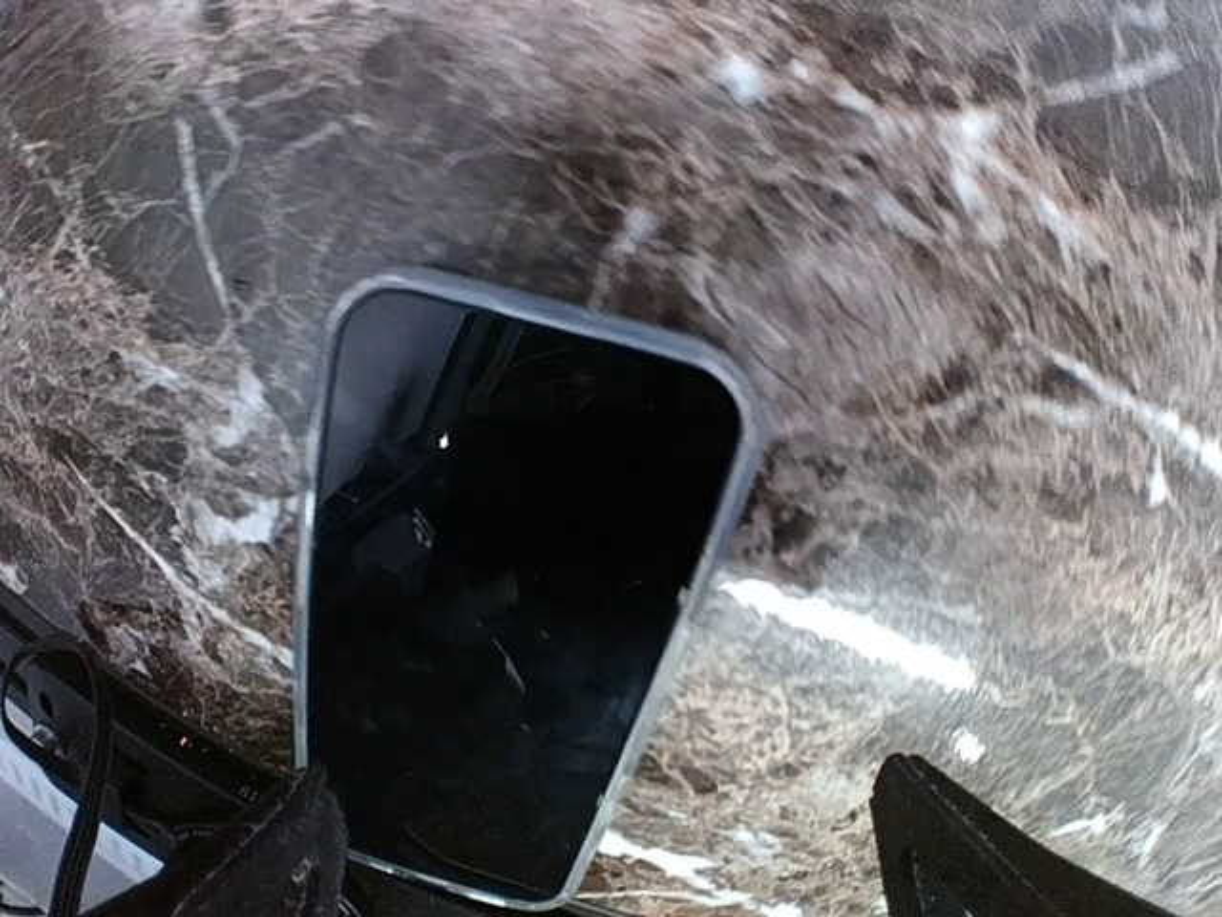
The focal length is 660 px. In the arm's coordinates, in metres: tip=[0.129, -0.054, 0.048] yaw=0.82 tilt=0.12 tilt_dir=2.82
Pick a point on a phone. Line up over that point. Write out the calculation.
Phone: at (531, 463)
Spot straight below the gripper: (617, 697)
Gap right in the picture ≈ -0.013 m
Gap up in the picture ≈ 0.046 m
Picture right, in the arm's axes = (cos(yaw), sin(yaw)) = (cos(0.82), sin(0.82)) = (0.682, 0.731)
Picture up, in the arm's axes = (-sin(yaw), cos(yaw)) = (-0.731, 0.682)
Move = gap right × picture right + gap up × picture up = -0.013 × (0.682, 0.731) + 0.046 × (-0.731, 0.682) = (-0.042, 0.022) m
New position = tip + move = (0.129, -0.054) + (-0.042, 0.022) = (0.087, -0.032) m
Length of the move = √((-0.042)² + 0.022²) = 0.047 m
Lined up before the move (within 0.02 m)? 0.047 ≥ 0.02, so no
